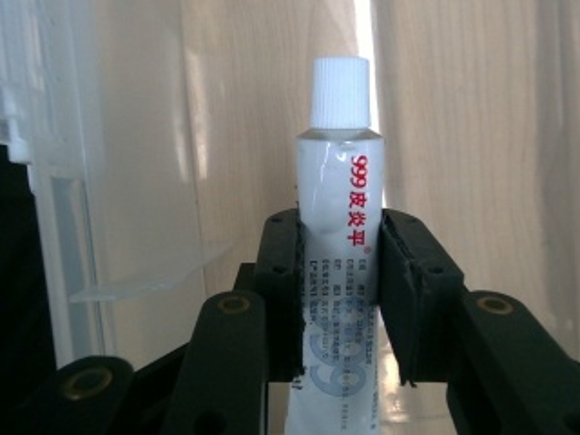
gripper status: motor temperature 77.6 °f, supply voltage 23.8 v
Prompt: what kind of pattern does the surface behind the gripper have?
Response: it has a pale wood-grain pattern.

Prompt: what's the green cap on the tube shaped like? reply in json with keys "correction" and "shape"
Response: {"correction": "the cap is white, not green", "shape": "roughly cylindrical with fine ridges"}

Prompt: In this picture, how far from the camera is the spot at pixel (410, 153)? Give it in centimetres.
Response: 18.2 centimeters

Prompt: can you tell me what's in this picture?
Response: a black gripper is holding a white tube with red and dark printing over a light wood-look surface, with a clear plastic container off to the left.

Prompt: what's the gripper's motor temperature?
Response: the gripper's motor temperature is 77.6 °f.

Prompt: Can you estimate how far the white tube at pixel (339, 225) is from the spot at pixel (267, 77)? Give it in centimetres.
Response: 11.4 centimeters

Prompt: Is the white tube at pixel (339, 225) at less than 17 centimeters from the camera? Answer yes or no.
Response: yes

